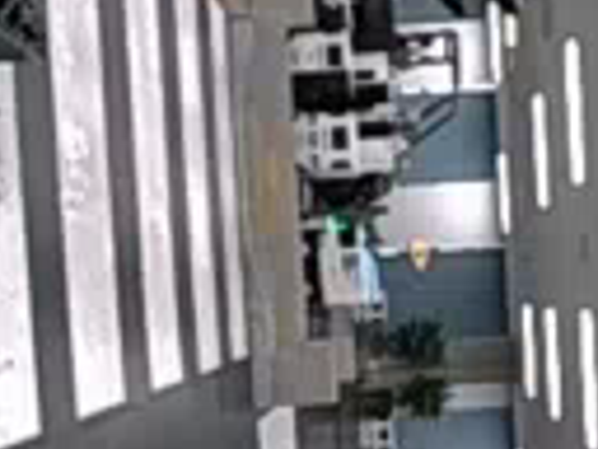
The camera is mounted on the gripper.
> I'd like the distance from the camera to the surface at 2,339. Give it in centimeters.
282.5
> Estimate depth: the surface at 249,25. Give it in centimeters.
722.0
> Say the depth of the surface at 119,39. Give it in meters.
4.204
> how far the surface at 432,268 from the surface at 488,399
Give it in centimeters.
176.4
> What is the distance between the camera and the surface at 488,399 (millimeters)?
12220
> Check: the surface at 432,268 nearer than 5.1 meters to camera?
no
